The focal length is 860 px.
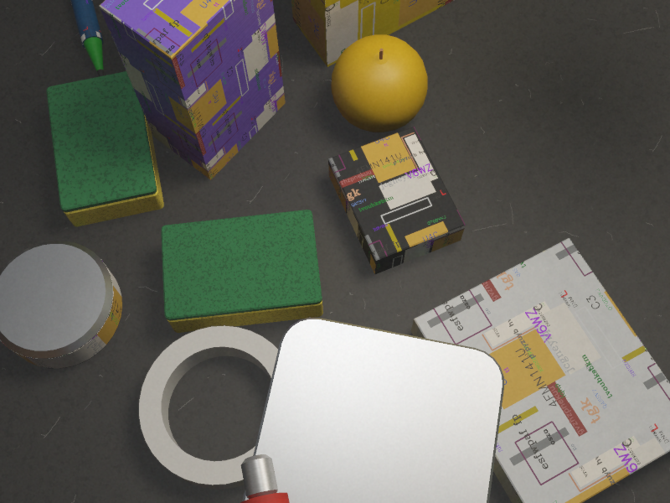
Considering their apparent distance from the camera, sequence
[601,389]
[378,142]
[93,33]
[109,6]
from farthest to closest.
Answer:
[93,33]
[378,142]
[601,389]
[109,6]

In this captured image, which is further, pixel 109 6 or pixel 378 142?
pixel 378 142

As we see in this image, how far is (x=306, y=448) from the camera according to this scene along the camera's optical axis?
30.2 cm

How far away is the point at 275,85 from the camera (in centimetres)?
64.2

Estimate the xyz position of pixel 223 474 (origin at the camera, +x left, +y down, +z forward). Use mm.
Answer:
(71, 142, 547)

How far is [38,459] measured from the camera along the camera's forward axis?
57.6cm

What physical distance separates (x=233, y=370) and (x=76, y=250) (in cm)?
13.7

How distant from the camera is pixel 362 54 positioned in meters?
0.617

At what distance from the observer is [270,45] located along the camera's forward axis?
0.597m

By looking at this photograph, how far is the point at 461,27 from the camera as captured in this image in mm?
703

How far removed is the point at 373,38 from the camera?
62.7 cm

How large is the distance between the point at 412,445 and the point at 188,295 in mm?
308

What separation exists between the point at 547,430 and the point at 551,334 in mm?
65

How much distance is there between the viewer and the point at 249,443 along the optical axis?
0.578m

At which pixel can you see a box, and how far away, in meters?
(200, 71), 0.542 meters

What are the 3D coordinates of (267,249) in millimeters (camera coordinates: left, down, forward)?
(47, -1, 593)

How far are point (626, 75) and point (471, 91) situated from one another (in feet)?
0.407
